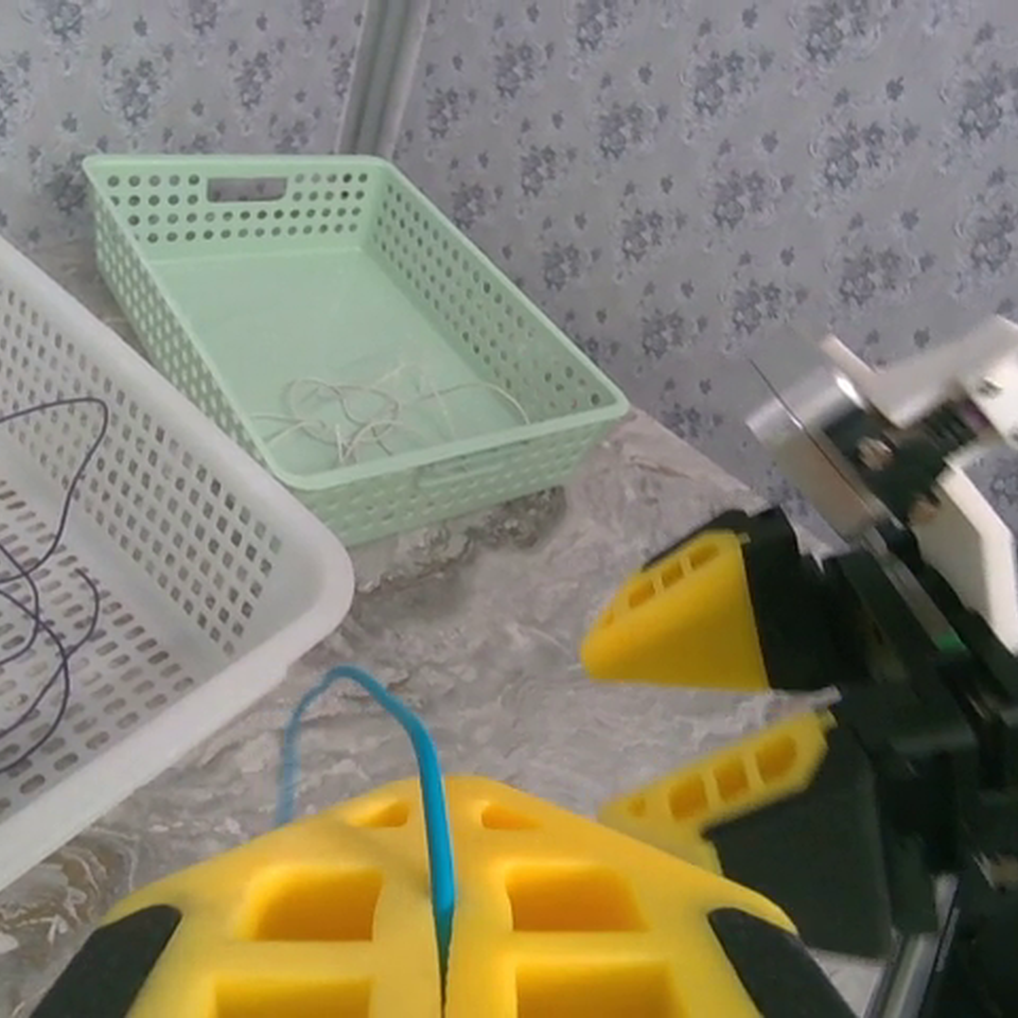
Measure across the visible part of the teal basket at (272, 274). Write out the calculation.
Physical span ≈ 35.5 cm
Edge pixels: (162, 156), (513, 498)
Span in pixels = √((513 - 162)² + (498 - 156)²) = 490 px
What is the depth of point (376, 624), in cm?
47.1
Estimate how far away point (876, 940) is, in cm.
18.4
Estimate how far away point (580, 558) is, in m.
0.555
